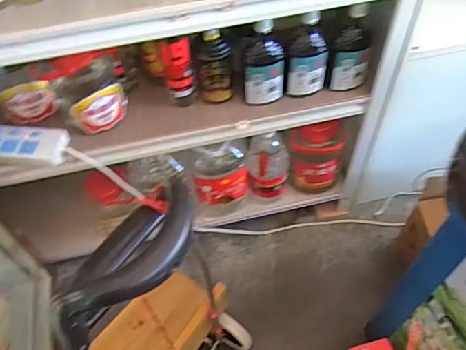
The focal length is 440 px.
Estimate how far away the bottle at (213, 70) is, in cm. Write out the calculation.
Opposite edges: (213, 29), (216, 103)
True size ≈ 15.6 cm
Size in the image = √((216 − 213)² + (103 − 29)²) = 74 px
Distance from the camera = focal length × true size ÷ size in the image = 440 × 15.6 ÷ 74 = 92.8 cm
